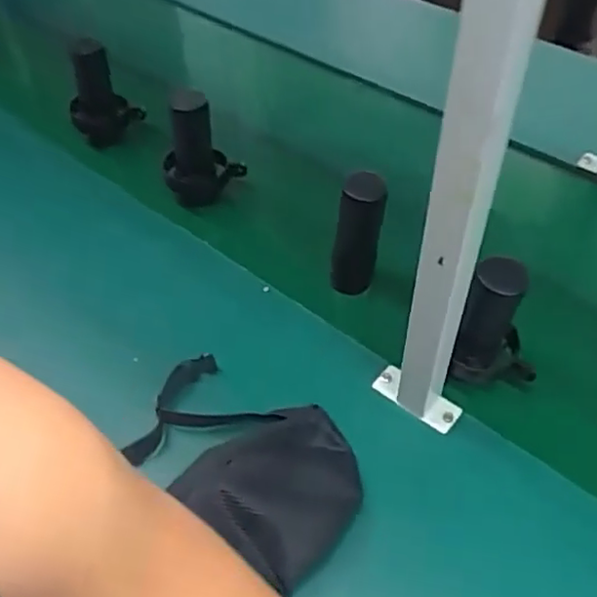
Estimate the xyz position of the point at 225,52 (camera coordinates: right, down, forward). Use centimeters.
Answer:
(-17.2, -58.3, 150.0)

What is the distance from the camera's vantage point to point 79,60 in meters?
1.012

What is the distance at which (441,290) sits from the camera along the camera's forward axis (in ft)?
1.886

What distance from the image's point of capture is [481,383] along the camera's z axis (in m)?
0.735

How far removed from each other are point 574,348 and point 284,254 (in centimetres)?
42.6

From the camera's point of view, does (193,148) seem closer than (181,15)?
Yes

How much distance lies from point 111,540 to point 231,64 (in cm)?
142.7

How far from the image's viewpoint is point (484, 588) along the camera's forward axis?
0.622 m

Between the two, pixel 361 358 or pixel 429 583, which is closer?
pixel 429 583

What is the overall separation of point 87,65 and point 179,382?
580mm

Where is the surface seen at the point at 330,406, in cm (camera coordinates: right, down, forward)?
(3.7, 12.6, 73.9)

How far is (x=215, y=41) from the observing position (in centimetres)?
149.8

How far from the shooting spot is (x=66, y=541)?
25.2 cm

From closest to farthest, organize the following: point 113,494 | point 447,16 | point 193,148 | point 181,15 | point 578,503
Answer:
point 113,494, point 578,503, point 193,148, point 447,16, point 181,15

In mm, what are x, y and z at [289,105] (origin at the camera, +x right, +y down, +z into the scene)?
(-22, -455, 1497)

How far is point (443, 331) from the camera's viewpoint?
622 mm

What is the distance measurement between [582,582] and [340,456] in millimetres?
258

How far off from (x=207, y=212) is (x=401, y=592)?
601 mm

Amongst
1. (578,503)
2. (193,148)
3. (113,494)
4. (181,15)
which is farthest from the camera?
(181,15)

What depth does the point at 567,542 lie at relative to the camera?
0.619 metres

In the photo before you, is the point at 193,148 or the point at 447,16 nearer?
the point at 193,148

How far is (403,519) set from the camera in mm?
666

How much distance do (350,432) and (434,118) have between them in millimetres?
734
